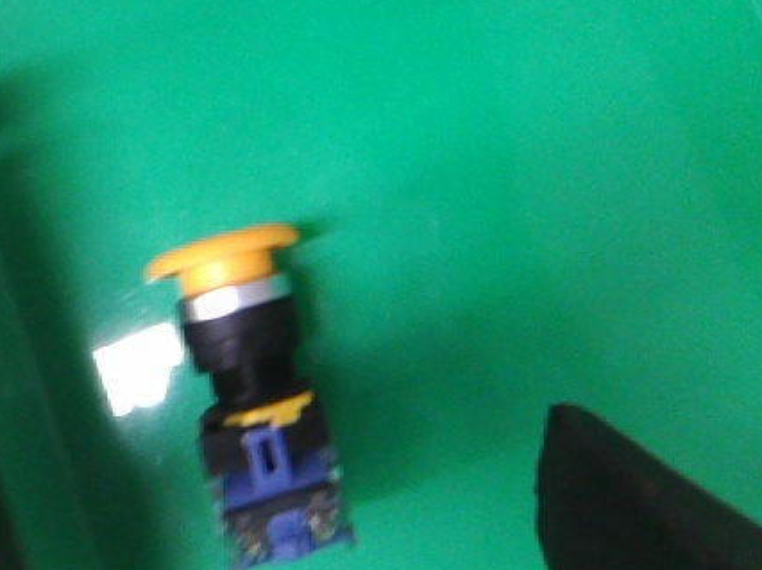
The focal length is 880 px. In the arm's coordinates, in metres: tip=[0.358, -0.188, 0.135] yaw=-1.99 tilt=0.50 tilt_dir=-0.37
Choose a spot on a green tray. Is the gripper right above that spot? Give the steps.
Green tray: at (523, 68)
Where the gripper would land: (288, 432)
Error right in the picture ≈ 0.069 m
Error up in the picture ≈ 0.096 m
Picture right, in the arm's axes = (cos(yaw), sin(yaw)) = (cos(-1.99), sin(-1.99)) = (-0.407, -0.913)
Picture up, in the arm's axes = (-sin(yaw), cos(yaw)) = (0.913, -0.407)
Move = error right · picture right + error up · picture up = 0.069 · (-0.407, -0.913) + 0.096 · (0.913, -0.407) = (0.060, -0.102) m
Goal = tip + move = (0.358, -0.188) + (0.060, -0.102) = (0.418, -0.290) m
Distance to move = √(0.060² + (-0.102)²) = 0.118 m
Lined up (within 0.02 m)? 0.118 ≥ 0.02, so no
